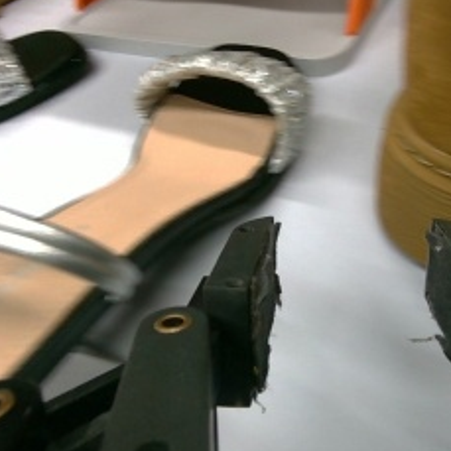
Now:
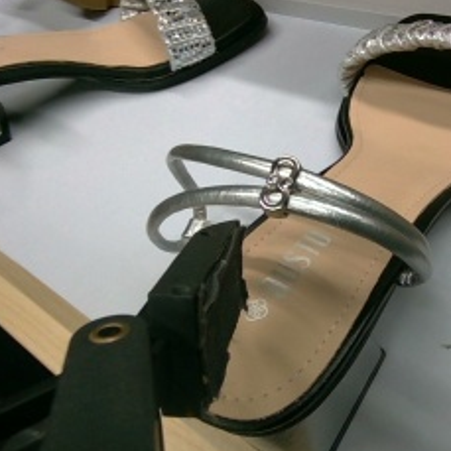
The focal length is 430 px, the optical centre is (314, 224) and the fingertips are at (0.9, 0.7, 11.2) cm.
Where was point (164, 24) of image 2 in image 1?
out of view
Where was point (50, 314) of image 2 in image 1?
out of view
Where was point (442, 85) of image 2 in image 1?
[234, 109]
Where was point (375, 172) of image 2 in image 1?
[136, 194]
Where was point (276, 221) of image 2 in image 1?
out of view
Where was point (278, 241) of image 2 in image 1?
out of view
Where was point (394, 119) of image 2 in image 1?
[182, 143]
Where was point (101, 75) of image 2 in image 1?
out of view
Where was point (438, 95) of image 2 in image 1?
[227, 118]
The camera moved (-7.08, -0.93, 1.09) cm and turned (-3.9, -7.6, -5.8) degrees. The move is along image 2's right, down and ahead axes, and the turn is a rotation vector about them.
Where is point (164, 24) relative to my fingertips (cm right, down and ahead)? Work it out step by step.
Match in image 1: out of view, so can't triangulate
Depth by eye ≈ 26.0 cm
Right of the camera ≈ -9.2 cm
Down from the camera ≈ -12.2 cm
From the fingertips = (right, down, depth) − fingertips = (-9.2, -12.2, 26.0) − (0.9, 0.7, 11.2) = (-10.1, -12.9, 14.8) cm
Between the fingers? no
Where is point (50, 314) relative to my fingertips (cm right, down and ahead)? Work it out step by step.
Match in image 1: out of view, so can't triangulate
Depth by eye ≈ 19.2 cm
Right of the camera = (x − centre x) × depth ÷ focal length = (50 − 314) × 19.2 ÷ 430 = -11.8 cm
Down from the camera = (y − centre y) × depth ÷ focal length = (314 − 224) × 19.2 ÷ 430 = 4.0 cm
From the fingertips = (right, down, depth) − fingertips = (-11.8, 4.0, 19.2) − (0.9, 0.7, 11.2) = (-12.7, 3.3, 8.0) cm
Between the fingers? no
